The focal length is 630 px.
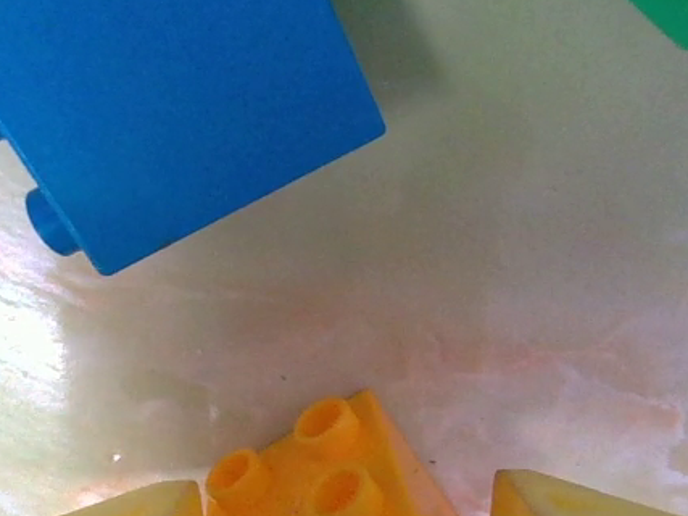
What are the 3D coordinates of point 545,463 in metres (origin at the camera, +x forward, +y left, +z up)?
(0.114, -0.037, -0.037)

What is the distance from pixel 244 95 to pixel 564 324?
66mm

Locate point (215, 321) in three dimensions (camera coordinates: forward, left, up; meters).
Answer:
(0.095, 0.019, -0.010)

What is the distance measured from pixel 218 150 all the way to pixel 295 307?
0.03m

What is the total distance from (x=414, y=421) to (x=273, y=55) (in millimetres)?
66

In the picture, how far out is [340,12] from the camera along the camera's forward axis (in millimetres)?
82

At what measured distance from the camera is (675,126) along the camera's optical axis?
96mm

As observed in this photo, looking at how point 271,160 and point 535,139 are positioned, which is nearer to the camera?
point 271,160

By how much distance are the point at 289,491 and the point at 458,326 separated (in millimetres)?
36

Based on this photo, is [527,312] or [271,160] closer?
[271,160]

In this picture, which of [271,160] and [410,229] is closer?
[271,160]

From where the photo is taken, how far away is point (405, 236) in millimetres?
95

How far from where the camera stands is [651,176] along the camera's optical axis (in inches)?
3.85

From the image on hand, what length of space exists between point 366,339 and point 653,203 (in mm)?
50

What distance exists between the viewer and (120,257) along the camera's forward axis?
7.4 cm

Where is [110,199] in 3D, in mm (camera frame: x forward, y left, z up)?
(71, 27, 7)

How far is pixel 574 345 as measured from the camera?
10.6 cm

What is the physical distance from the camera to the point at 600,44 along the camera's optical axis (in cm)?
8.9

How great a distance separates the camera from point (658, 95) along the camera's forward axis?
0.306ft

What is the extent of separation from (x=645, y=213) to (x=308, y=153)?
0.06 meters

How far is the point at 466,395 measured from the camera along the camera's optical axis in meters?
0.11
